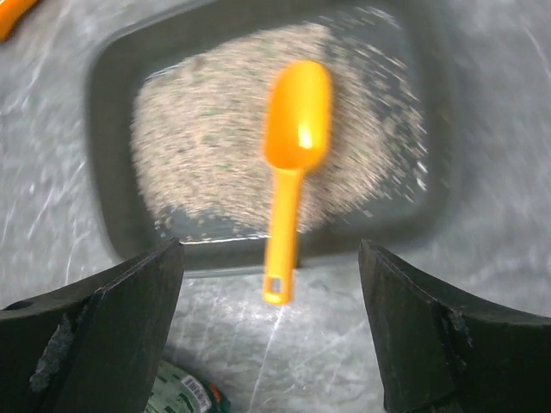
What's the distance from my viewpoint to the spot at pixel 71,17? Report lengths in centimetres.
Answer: About 43.4 centimetres.
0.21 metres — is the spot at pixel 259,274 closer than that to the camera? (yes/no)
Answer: No.
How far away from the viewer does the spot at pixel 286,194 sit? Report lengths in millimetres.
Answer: About 288 millimetres.
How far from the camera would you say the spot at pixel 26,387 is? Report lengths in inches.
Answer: About 2.5 inches.
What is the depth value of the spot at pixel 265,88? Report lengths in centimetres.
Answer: About 35.4 centimetres.
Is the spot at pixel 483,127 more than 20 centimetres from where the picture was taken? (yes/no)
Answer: Yes.
